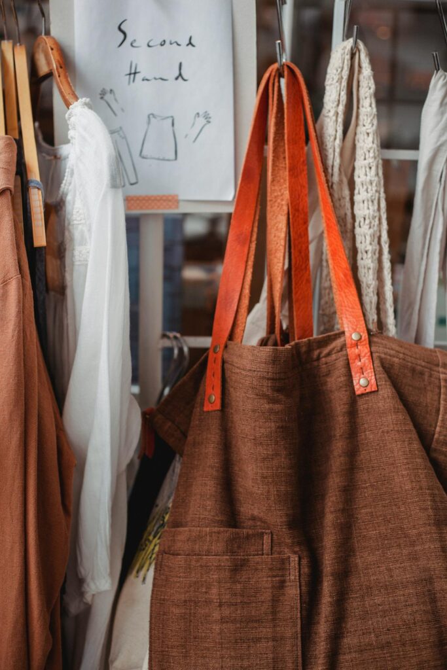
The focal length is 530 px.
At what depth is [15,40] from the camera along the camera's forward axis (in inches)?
39.8

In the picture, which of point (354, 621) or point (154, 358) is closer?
point (354, 621)

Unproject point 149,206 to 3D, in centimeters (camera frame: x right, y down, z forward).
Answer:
(-13, -22, 93)

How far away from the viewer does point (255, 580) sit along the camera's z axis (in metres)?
0.69

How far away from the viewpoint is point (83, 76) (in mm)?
893

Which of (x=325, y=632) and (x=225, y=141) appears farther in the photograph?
(x=225, y=141)

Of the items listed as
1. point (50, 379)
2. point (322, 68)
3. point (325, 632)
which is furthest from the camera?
point (322, 68)

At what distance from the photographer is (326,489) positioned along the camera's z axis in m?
0.75

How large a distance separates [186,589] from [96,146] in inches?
24.0

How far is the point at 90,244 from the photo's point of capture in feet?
2.48

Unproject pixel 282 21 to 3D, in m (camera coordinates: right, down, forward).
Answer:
(0.09, -0.48, 0.82)

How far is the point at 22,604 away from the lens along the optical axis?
658mm

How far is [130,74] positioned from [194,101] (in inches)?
4.5

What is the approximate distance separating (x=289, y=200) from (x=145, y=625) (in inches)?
26.5

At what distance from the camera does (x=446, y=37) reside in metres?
0.87

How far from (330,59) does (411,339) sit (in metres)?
0.48

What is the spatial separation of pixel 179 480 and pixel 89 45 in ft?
2.35

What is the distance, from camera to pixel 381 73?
99 centimetres

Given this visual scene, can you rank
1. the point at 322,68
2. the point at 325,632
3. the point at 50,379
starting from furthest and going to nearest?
the point at 322,68 → the point at 50,379 → the point at 325,632

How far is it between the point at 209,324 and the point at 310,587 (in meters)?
0.54

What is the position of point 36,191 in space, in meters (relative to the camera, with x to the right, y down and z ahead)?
(-0.26, -0.20, 0.75)

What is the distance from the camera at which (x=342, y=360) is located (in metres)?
0.75

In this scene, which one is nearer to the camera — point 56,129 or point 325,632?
point 325,632
